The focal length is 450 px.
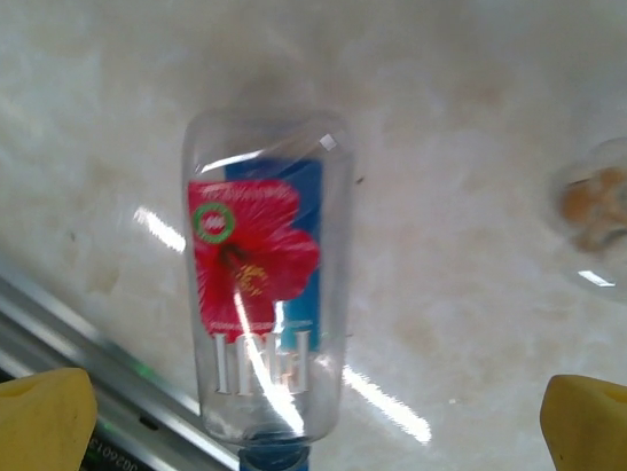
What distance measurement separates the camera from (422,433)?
22.8cm

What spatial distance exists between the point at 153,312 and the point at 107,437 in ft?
0.241

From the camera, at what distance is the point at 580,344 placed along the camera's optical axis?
0.703 feet

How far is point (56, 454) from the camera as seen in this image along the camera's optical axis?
8.3 centimetres

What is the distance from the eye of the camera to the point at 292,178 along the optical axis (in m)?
0.139

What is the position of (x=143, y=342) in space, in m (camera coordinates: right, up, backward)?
(-0.080, -0.050, -0.212)

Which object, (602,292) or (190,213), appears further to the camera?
(602,292)

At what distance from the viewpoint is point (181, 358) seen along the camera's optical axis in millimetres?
215

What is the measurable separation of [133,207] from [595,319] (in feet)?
0.712

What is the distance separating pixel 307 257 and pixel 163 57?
0.335ft

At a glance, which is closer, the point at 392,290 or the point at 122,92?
the point at 122,92

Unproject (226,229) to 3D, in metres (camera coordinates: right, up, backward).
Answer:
(-0.026, 0.002, -0.137)

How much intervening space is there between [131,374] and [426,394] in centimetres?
14.4

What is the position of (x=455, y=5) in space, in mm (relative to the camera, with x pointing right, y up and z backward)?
(55, 89, -172)

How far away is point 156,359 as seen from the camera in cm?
21.5

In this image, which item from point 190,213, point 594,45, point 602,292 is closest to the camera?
point 190,213

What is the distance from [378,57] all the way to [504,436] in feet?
0.636

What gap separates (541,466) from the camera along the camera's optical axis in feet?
0.768

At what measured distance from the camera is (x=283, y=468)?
17.9 cm

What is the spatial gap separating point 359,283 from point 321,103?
0.263ft

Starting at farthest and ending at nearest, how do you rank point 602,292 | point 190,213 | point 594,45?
point 602,292
point 594,45
point 190,213

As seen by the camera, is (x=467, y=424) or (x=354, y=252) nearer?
(x=354, y=252)

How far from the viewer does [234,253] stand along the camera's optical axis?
0.139m
